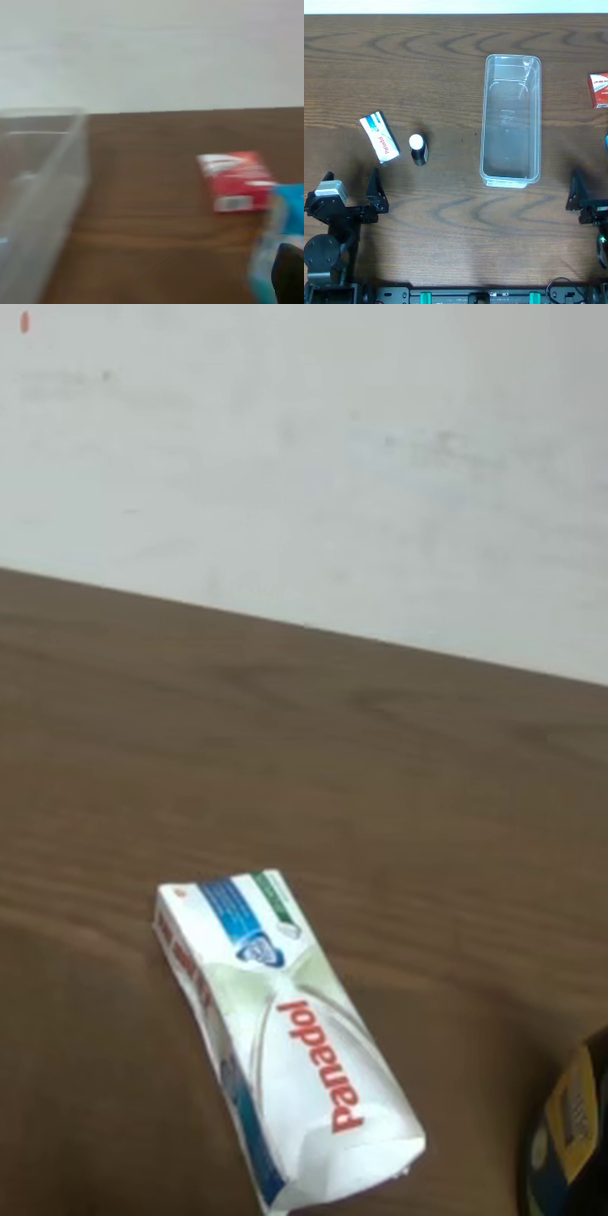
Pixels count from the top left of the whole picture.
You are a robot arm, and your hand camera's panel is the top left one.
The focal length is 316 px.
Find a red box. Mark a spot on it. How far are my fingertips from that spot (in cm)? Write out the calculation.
Where the fingertips would meet: pixel (115, 267), depth ≈ 9.5 cm
Red box: pixel (236, 181), depth ≈ 34.3 cm
Forward = object depth - fingertip depth = 34.3 - 9.5 = 24.8 cm
Right of the fingertips ≈ 13.1 cm
Down from the fingertips ≈ -0.2 cm
Distance = sqrt(forward^2 + right^2 + down^2) = sqrt(24.8^2 + 13.1^2 + (-0.2)^2) = 28.0 cm
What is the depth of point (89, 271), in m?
0.299
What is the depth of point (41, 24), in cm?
54.3
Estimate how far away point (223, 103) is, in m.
0.575
